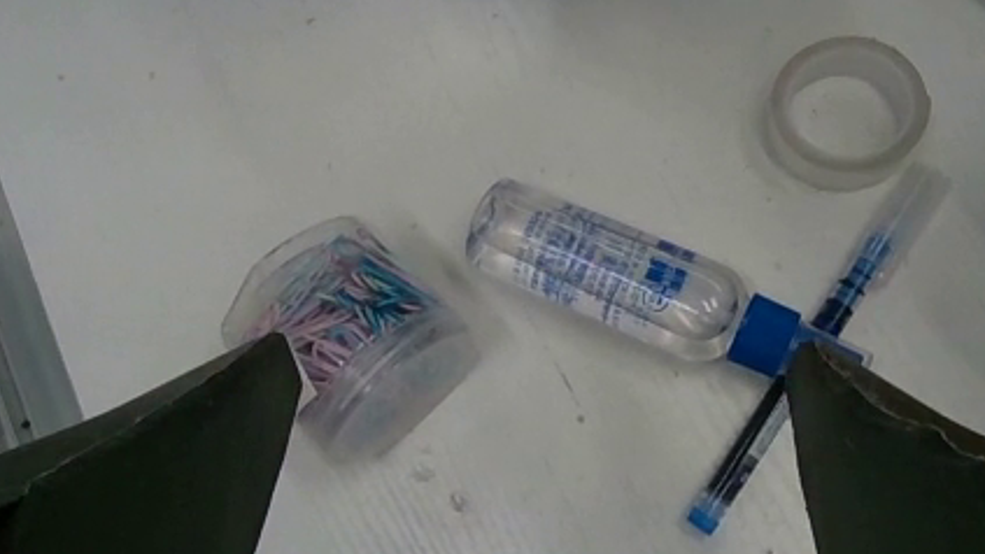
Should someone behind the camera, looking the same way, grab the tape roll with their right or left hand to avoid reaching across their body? right
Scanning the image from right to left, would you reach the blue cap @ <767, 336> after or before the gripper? before
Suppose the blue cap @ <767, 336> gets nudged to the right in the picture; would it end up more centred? no
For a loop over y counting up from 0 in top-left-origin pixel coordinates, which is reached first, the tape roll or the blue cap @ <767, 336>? the tape roll
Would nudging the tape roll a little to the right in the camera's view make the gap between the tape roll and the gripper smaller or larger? larger
